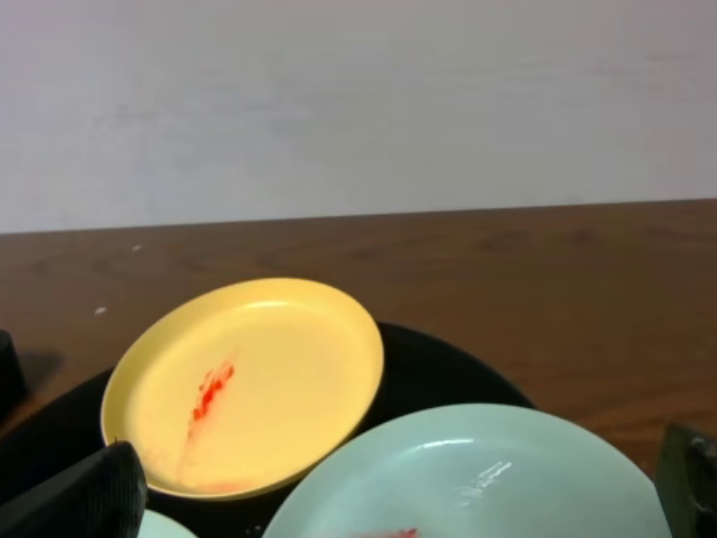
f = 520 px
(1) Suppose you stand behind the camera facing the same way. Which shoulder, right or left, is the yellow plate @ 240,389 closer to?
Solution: Left
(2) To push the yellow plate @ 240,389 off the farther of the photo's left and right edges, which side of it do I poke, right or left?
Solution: Left
